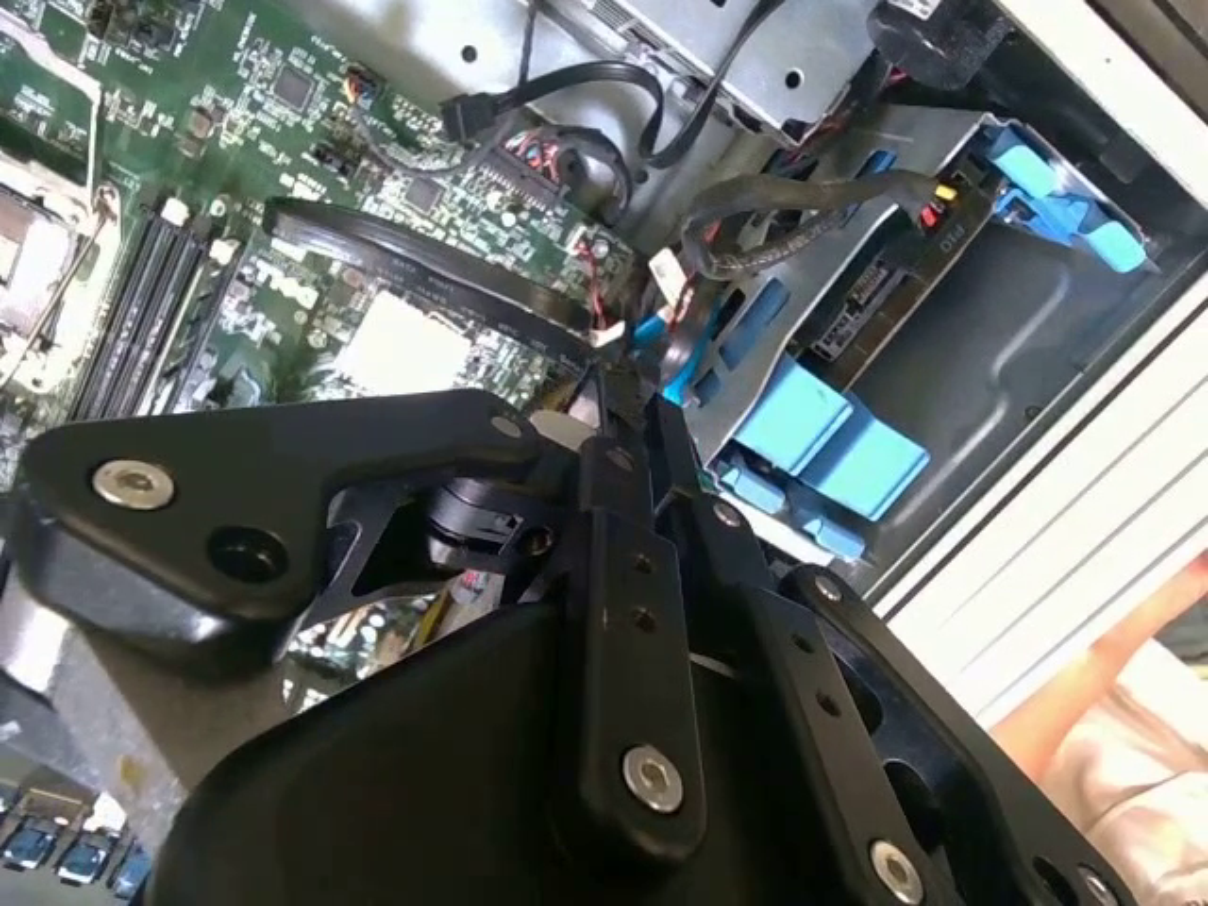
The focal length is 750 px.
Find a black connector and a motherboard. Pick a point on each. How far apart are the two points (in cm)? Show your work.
Black connector: at (467, 114), depth ≈ 26.0 cm
Motherboard: at (157, 117), depth ≈ 27.8 cm
Gap in the image plane ≈ 12.0 cm
Depth gap = 27.8 - 26.0 = 1.8 cm
Straight-line distance = √(gap in the image plane² + depth gap²) = √(12.0² + 1.8²) = 12.1 cm
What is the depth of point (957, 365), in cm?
24.5
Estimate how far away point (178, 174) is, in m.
0.287
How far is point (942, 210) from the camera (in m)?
0.177
